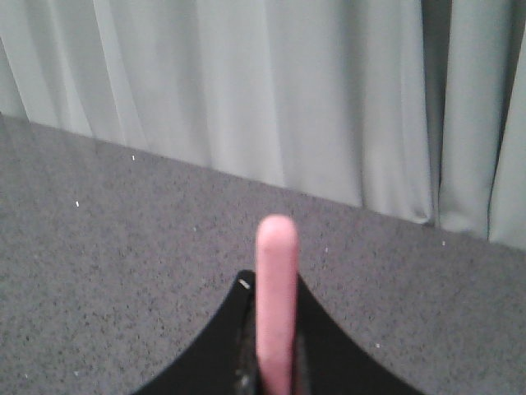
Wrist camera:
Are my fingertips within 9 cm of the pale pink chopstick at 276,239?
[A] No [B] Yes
[B]
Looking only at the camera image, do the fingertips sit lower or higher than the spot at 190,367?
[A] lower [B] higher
[B]
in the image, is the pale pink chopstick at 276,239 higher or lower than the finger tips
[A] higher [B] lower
[A]
